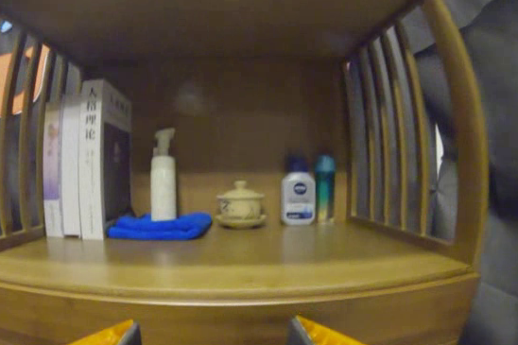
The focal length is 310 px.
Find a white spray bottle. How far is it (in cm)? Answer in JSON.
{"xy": [160, 163], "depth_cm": 51.5}
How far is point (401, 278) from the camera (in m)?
0.22
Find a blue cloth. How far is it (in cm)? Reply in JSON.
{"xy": [185, 227], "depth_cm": 42.4}
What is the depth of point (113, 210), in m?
0.46
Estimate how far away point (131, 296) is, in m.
0.22
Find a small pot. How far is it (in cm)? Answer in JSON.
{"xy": [240, 208], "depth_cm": 48.4}
